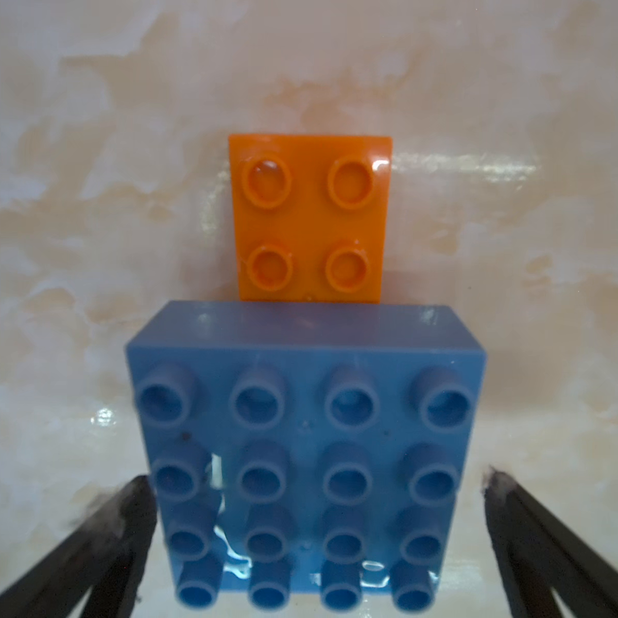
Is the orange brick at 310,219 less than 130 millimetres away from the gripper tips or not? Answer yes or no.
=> yes
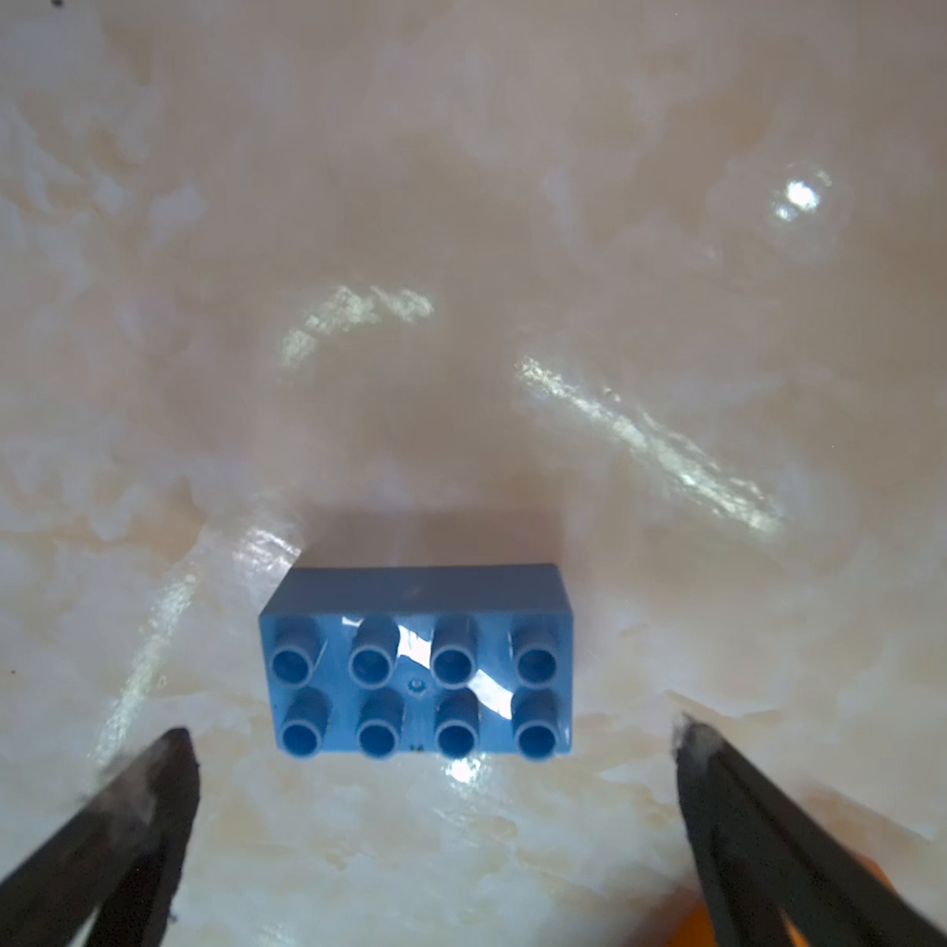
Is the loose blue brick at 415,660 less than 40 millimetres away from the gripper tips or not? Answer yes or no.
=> yes
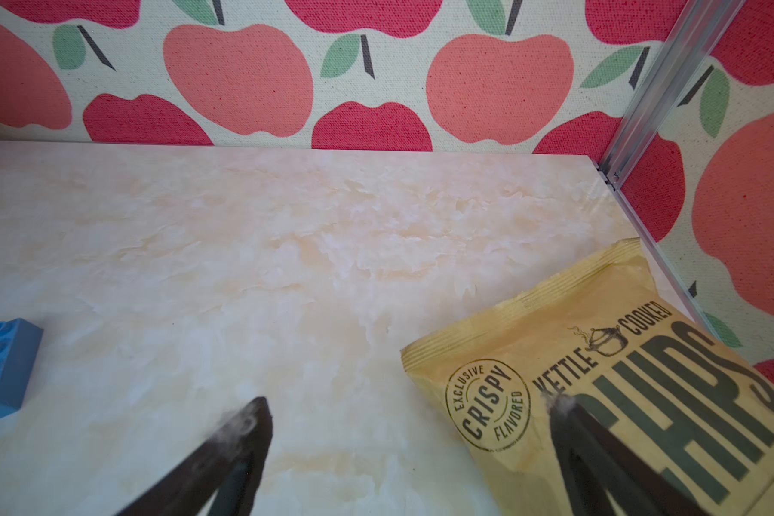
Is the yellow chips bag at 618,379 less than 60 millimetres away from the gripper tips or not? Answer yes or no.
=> no
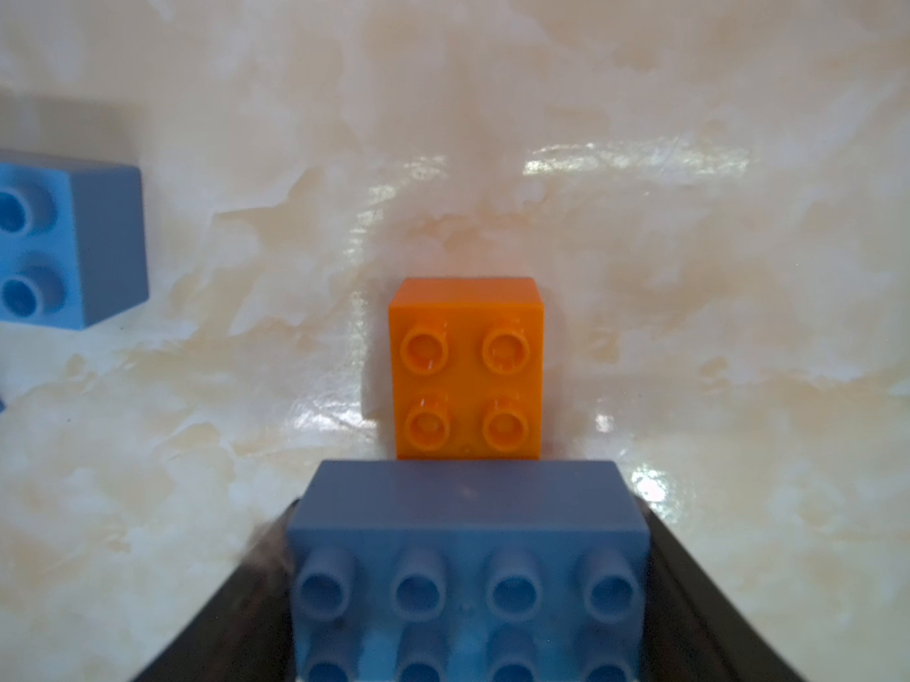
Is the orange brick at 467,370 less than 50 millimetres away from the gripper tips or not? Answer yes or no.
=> yes
